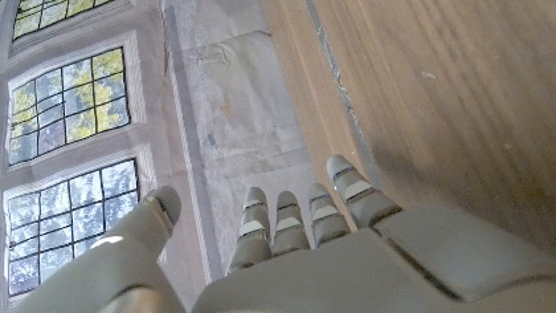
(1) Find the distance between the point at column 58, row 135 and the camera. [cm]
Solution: 53.2
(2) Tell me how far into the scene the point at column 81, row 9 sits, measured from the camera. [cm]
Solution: 62.9
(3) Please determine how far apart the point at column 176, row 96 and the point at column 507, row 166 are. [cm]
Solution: 52.2
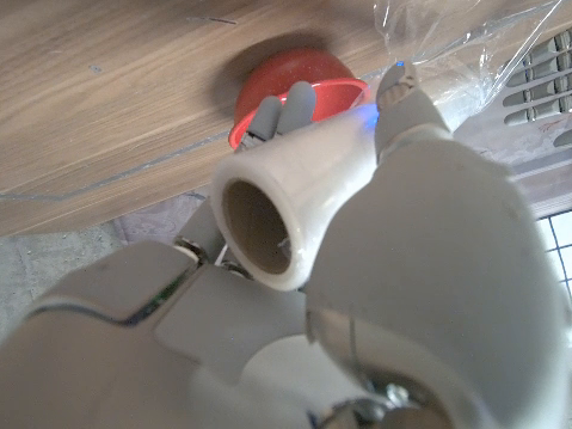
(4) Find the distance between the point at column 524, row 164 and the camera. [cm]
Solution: 57.2
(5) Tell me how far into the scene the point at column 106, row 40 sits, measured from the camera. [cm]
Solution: 19.6
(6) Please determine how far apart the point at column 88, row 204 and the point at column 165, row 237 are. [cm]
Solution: 20.3
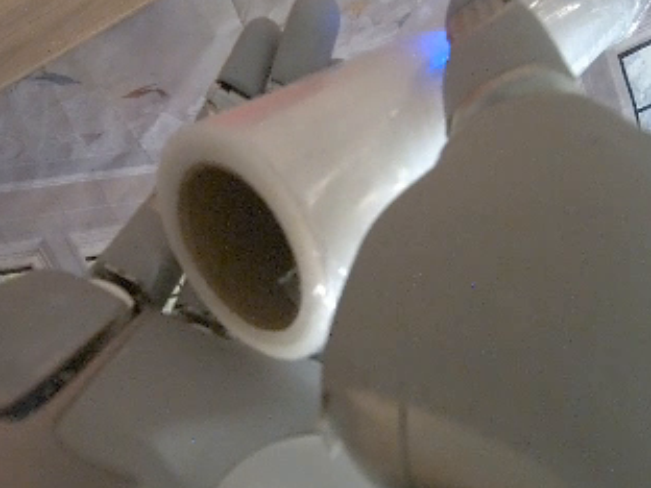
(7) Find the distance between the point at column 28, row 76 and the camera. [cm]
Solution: 58.7
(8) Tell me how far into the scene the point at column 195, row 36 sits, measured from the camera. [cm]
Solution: 58.3
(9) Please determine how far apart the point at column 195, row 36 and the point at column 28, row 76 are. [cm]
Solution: 22.6
